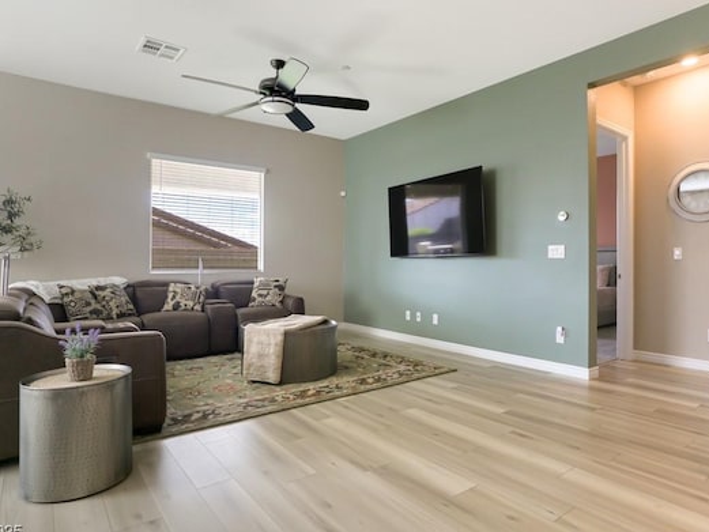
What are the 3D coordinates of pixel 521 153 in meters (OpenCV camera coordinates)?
(1.77, -1.19, 4.44)

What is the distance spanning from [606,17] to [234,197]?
483 cm

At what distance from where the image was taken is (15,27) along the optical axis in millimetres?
3822

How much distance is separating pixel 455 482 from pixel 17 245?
4.93 metres

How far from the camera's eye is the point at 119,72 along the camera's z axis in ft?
15.4

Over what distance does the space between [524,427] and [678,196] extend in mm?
3309

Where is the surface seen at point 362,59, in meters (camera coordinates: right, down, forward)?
(0.09, -2.00, 4.15)

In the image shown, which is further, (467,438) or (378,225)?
(378,225)

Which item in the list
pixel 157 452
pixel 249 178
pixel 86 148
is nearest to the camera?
pixel 157 452

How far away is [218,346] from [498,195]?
366cm

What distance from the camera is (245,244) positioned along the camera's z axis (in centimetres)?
636

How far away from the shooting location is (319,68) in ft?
14.3

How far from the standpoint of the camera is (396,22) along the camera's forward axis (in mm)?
3467

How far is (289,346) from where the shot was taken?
150 inches

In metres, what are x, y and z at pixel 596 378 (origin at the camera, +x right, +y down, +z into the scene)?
(2.24, 1.04, 3.89)

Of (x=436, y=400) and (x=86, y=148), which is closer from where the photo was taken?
(x=436, y=400)

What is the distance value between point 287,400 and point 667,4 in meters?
4.16

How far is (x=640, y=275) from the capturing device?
15.2 feet

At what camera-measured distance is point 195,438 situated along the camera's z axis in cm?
267

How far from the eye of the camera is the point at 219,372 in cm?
431

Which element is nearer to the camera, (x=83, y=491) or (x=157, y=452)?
(x=83, y=491)

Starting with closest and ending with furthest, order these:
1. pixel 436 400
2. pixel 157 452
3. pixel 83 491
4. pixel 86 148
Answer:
1. pixel 83 491
2. pixel 157 452
3. pixel 436 400
4. pixel 86 148

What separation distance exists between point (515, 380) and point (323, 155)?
4.62 metres
